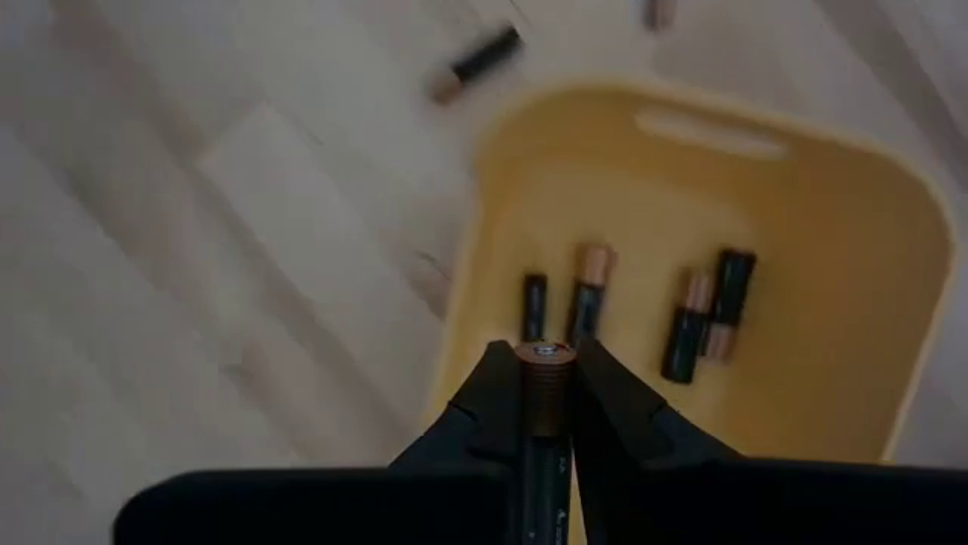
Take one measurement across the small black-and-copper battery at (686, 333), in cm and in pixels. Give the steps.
True size ≈ 4.8 cm
Opposite edges: (674, 380), (702, 273)
Size in the image = √((702 − 674)² + (380 − 273)²) = 111 px
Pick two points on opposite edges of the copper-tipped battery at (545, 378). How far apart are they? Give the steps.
True size ≈ 1.8 cm
Opposite edges: (545, 342), (545, 436)
Size in the image = 436 − 342 = 94 px
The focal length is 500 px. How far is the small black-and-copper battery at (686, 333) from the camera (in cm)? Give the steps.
Distance from the camera = focal length × true size / size in the image = 500 × 4.8 / 111 = 21.6 cm
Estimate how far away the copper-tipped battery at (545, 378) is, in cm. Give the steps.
Distance from the camera = focal length × true size / size in the image = 500 × 1.8 / 94 = 9.6 cm
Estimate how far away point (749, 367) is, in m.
0.222
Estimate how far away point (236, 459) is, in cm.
22.9
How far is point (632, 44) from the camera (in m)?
0.205
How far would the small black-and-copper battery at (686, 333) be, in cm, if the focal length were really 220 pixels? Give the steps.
Distance from the camera = focal length × true size / size in the image = 220 × 4.8 / 111 = 9.5 cm
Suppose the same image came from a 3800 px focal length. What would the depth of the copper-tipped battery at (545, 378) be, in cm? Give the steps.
Distance from the camera = focal length × true size / size in the image = 3800 × 1.8 / 94 = 72.8 cm
